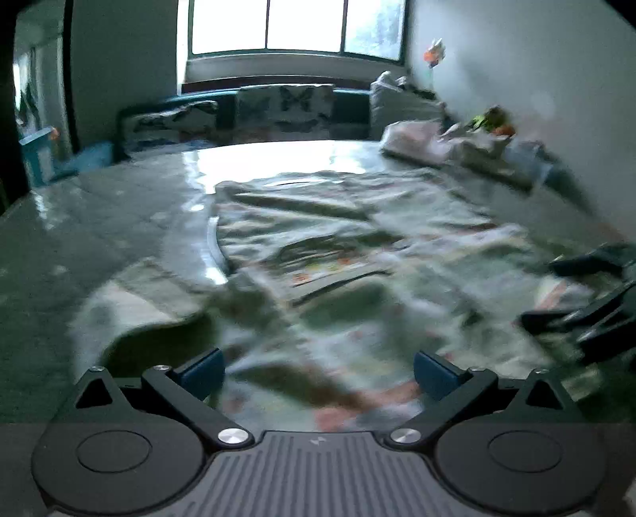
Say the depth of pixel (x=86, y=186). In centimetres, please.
37.9 centimetres.

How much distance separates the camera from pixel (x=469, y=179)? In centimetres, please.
46.8 centimetres.

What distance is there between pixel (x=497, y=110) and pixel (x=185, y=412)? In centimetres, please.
230.1 centimetres.

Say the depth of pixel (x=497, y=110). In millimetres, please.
1549 millimetres.

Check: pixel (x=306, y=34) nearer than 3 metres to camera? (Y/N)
Y.

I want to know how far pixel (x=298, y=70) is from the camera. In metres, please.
2.081 metres.

